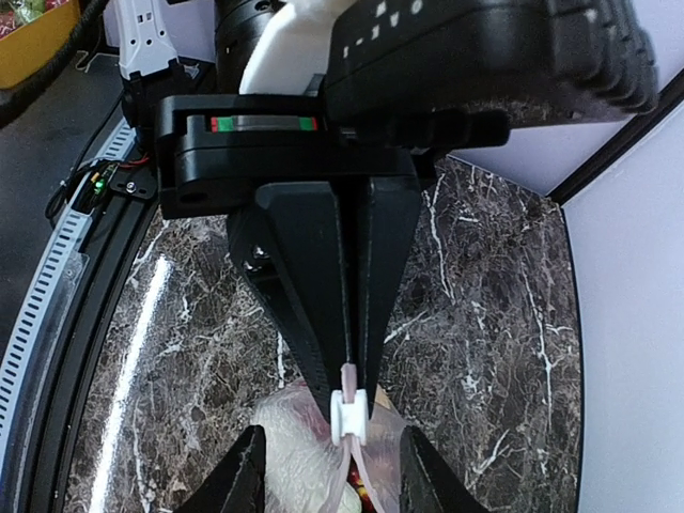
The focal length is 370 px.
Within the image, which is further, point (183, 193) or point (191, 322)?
point (191, 322)

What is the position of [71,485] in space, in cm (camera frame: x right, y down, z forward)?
(-28.5, 24.9, 27.4)

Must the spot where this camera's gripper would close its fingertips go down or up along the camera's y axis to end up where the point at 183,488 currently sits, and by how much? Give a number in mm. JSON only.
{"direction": "down", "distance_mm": 194}

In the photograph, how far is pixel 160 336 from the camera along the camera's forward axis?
1.239ft

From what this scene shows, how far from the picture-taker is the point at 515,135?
0.603 meters

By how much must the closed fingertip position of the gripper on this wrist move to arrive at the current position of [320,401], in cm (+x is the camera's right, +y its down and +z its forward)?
(-0.4, -0.3, 2.3)

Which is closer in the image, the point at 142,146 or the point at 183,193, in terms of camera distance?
the point at 183,193

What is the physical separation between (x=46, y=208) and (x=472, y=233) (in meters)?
0.635

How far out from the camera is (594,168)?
0.594m

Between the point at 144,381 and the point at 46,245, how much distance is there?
8.80 inches

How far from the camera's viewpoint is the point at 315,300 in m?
0.098

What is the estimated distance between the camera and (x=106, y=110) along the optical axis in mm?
480

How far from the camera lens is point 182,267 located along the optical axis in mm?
418

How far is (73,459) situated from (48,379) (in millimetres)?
94

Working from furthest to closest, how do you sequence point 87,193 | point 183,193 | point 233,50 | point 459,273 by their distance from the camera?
point 459,273
point 87,193
point 233,50
point 183,193

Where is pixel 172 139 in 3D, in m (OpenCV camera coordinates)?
(-0.042, -0.031, 0.087)

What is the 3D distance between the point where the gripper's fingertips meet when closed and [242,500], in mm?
33

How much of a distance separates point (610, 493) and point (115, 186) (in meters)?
0.860

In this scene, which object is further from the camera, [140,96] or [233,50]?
[140,96]

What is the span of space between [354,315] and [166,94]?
38.5cm

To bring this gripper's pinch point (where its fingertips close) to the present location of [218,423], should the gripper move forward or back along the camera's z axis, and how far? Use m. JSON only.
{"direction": "forward", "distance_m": 0.262}

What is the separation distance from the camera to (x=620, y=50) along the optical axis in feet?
0.088

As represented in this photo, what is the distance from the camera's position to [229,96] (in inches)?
3.59

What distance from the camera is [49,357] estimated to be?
0.324 meters

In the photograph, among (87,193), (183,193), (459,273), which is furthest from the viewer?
(459,273)

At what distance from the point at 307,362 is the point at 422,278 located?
0.405 metres

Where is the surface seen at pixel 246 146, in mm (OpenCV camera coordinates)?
(-22, -28, 88)
